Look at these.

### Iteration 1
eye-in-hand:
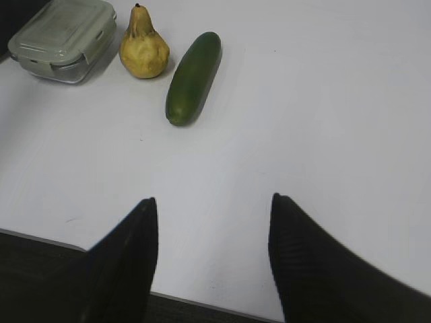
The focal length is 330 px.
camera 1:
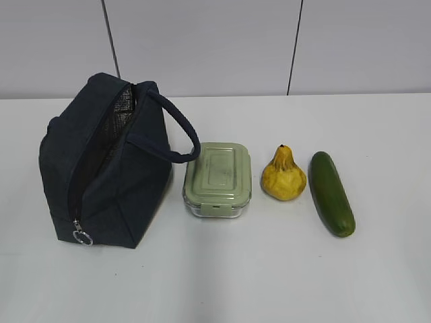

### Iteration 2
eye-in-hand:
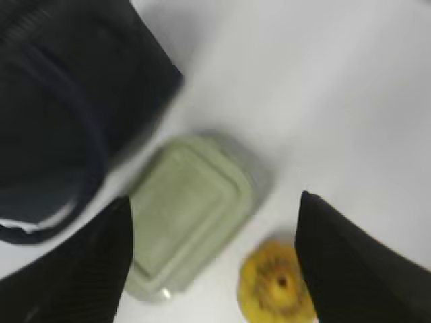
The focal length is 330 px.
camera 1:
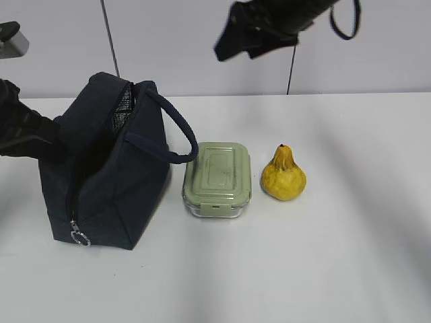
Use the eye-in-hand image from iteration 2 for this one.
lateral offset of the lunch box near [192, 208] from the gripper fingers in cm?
left 1.7 centimeters

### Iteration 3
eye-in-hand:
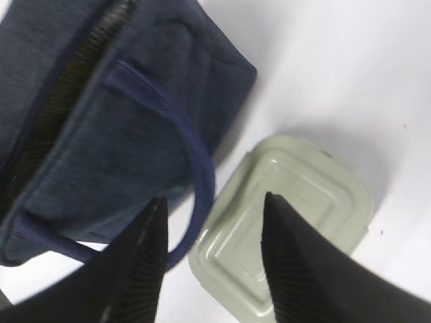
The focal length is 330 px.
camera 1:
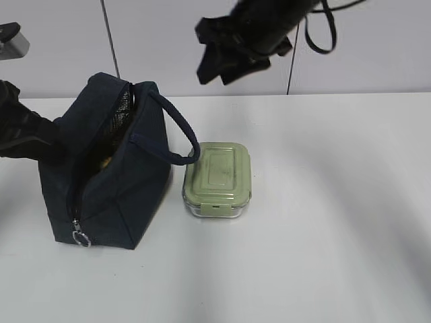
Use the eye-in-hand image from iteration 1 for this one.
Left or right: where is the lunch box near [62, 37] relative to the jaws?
left
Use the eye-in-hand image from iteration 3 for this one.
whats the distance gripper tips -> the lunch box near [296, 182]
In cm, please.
around 16.1 centimeters
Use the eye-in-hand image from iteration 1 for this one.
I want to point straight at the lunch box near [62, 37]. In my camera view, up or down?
up
